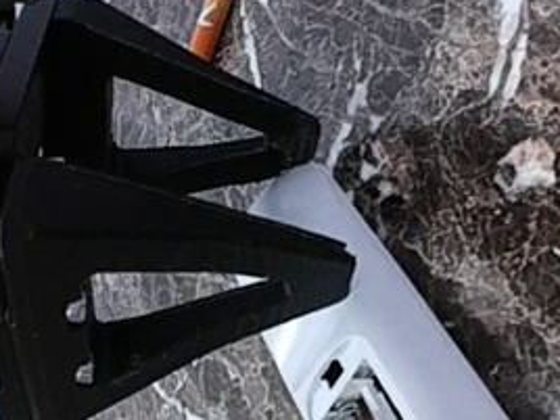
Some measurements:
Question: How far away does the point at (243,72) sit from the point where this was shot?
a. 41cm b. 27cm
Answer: b

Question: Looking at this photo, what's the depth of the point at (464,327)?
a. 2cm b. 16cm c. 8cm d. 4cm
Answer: b

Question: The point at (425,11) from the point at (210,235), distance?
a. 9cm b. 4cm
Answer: a

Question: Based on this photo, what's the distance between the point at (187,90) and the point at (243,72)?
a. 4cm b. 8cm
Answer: b

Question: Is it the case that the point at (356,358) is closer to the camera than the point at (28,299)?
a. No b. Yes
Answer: a

